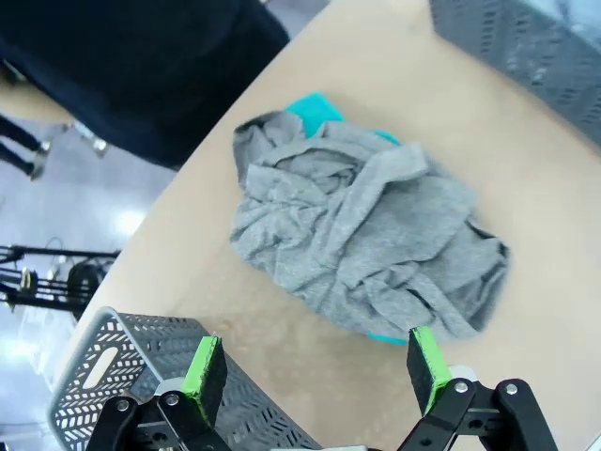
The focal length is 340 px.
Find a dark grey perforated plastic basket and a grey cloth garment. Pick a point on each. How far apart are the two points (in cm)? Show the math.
Dark grey perforated plastic basket: pixel (155, 347), depth ≈ 26.5 cm
Grey cloth garment: pixel (358, 225), depth ≈ 25.0 cm
Gap across the image ≈ 19.9 cm
Depth gap = 26.5 − 25.0 = 1.5 cm
Total distance = √(gap across the image² + depth gap²) = √(19.9² + 1.5²) = 20.0 cm
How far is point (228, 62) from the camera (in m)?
0.444
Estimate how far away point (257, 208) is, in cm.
30.4
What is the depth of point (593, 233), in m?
0.249
